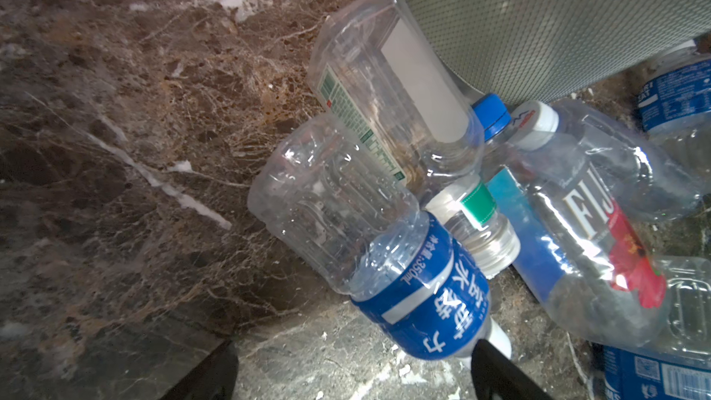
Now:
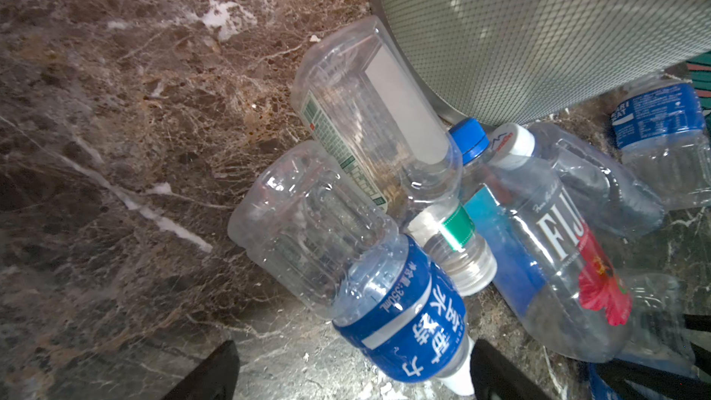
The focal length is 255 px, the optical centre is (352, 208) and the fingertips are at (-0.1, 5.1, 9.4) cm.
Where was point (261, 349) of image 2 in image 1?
[280, 326]
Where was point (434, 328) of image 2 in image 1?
[456, 303]
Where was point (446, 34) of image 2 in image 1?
[465, 7]
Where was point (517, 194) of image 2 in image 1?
[542, 171]
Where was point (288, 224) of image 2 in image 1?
[307, 193]
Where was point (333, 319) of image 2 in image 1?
[352, 294]
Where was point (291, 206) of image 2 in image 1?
[311, 176]
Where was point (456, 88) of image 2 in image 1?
[475, 64]
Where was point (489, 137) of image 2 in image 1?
[510, 114]
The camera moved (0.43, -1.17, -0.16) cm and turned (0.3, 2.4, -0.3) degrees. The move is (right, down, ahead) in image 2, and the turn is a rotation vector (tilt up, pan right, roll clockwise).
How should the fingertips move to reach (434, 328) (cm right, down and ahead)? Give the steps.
In image 1: (456, 303)
Lens distortion: small, but non-square pixels can throw off triangulation
Depth by eye ≈ 11.9 cm
Right of the camera ≈ 3.8 cm
Down from the camera ≈ 5.2 cm
From the fingertips = (right, down, depth) - fingertips = (3.8, 5.2, 11.9) - (-0.1, 5.1, 9.4) = (3.9, 0.1, 2.5) cm
Would closing now pinch that exact spot? no
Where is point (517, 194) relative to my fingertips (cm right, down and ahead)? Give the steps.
In image 1: (542, 171)
Lens distortion: small, but non-square pixels can throw off triangulation
Depth by eye ≈ 15.8 cm
Right of the camera = (x - centre x) * depth / focal length = (517 - 352) * 15.8 / 255 = 10.2 cm
Down from the camera = (y - centre y) * depth / focal length = (194 - 208) * 15.8 / 255 = -0.9 cm
From the fingertips = (right, down, depth) - fingertips = (10.2, -0.9, 15.8) - (-0.1, 5.1, 9.4) = (10.3, -6.0, 6.4) cm
Would closing now pinch that exact spot? no
